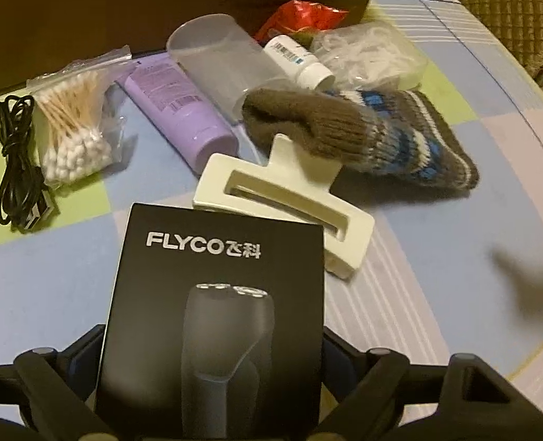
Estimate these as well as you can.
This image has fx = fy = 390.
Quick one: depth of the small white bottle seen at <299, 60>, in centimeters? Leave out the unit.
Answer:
23.3
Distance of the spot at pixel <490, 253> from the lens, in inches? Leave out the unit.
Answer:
8.9
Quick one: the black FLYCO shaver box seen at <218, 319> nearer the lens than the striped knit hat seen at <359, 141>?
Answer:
yep
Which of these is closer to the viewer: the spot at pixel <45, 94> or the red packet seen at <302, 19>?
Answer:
spot at pixel <45, 94>
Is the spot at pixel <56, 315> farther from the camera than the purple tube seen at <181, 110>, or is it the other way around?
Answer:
purple tube seen at <181, 110>
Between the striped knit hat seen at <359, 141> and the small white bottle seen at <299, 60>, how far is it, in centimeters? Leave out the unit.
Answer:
10.0
